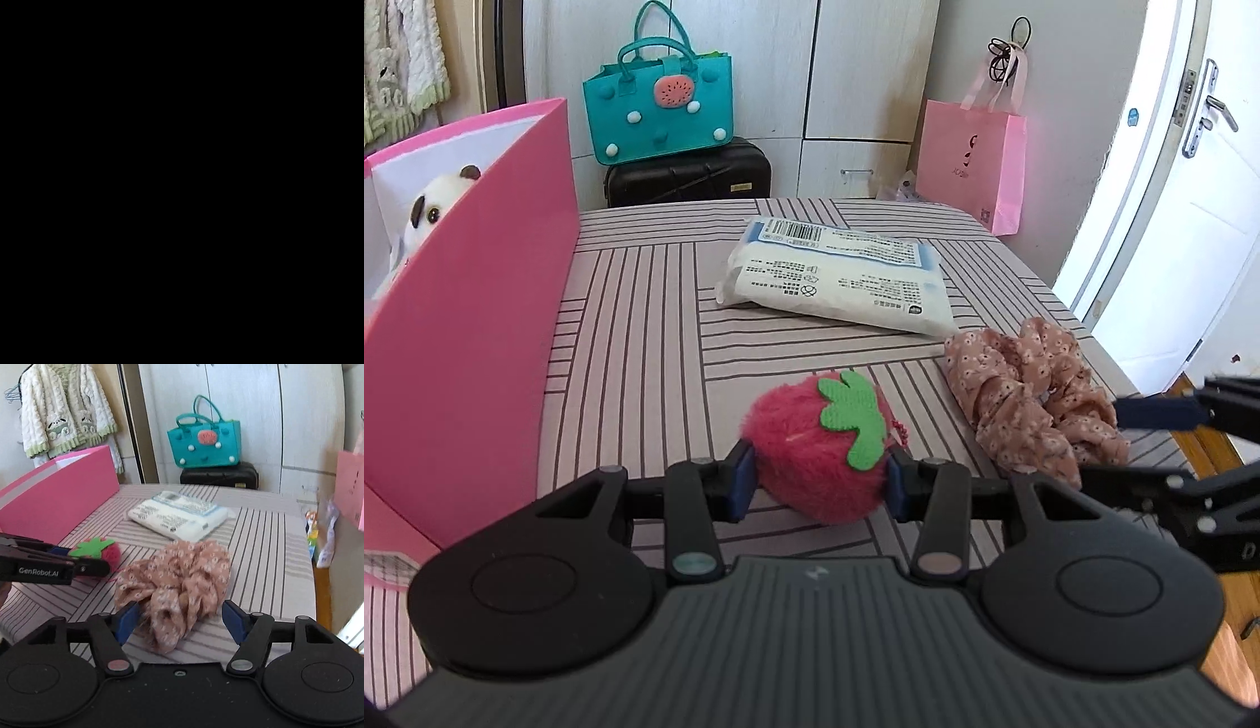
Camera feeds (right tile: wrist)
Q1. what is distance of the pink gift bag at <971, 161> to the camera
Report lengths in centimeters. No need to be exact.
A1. I'd estimate 77 centimeters.

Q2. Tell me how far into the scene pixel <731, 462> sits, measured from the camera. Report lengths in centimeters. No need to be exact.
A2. 11 centimeters or so.

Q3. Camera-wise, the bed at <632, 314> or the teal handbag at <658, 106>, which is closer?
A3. Should be the bed.

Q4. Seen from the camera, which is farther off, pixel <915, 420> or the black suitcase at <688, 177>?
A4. The black suitcase at <688, 177> lies farther out.

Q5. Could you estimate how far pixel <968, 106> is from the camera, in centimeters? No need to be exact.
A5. It's 76 centimeters away.

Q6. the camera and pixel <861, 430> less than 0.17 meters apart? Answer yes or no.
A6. yes

